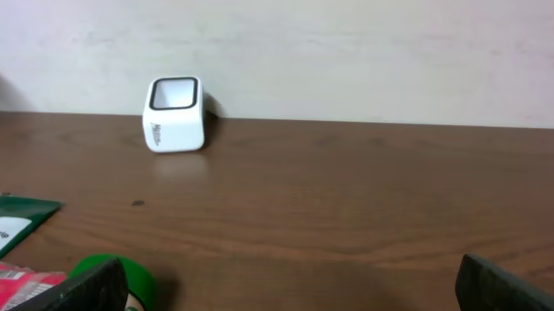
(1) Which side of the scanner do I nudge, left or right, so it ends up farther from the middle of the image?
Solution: Right
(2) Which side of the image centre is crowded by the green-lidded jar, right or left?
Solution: Left
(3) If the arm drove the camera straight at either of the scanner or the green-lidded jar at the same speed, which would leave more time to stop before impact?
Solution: The scanner
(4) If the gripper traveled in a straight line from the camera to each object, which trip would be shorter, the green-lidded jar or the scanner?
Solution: The green-lidded jar
